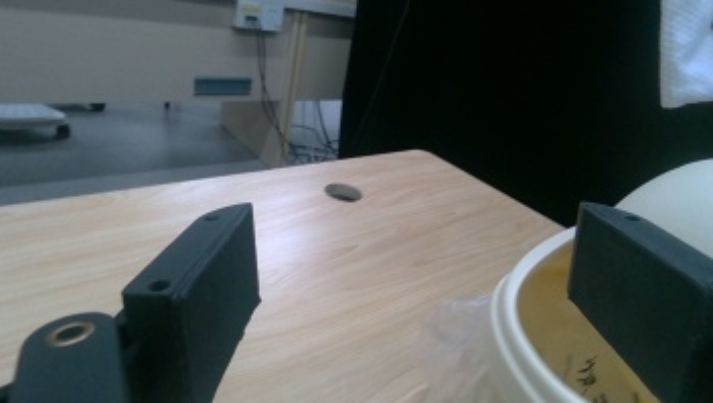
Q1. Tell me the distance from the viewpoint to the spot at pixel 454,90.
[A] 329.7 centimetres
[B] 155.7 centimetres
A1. B

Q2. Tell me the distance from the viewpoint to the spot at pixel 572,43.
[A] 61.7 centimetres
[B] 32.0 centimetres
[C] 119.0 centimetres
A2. C

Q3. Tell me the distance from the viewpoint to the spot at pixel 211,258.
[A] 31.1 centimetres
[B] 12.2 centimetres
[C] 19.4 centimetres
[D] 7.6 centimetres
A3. D

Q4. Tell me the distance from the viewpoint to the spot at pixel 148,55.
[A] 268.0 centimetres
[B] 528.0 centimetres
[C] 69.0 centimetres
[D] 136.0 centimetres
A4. D

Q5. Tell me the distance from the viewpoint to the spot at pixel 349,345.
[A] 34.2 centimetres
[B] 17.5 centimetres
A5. A

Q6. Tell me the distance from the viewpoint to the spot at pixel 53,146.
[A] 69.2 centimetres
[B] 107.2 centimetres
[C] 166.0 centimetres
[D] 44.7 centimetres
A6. C

